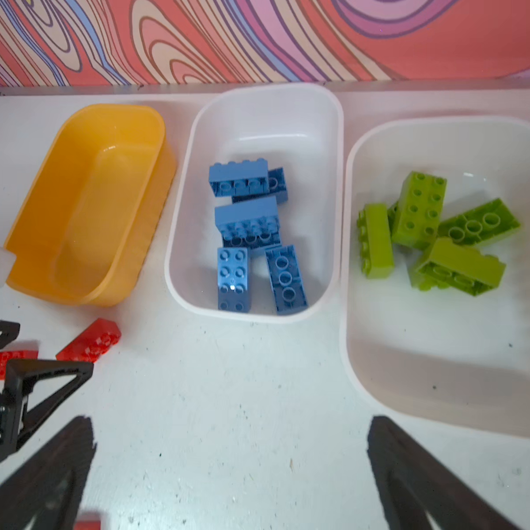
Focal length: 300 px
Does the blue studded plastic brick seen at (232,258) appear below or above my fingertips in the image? above
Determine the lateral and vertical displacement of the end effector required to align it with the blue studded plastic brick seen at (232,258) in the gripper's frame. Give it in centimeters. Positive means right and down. (0.9, 4.5)
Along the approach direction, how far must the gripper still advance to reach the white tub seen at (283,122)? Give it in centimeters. 33.5
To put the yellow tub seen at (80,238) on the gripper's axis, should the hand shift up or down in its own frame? down
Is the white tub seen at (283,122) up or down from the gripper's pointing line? up
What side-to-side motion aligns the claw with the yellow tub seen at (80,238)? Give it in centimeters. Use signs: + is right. -19.9
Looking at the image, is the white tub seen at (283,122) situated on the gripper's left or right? right
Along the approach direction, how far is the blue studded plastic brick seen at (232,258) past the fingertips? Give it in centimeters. 21.1
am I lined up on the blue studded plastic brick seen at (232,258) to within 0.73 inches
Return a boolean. false
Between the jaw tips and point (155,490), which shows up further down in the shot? point (155,490)
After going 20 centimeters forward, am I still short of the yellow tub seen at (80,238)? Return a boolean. true
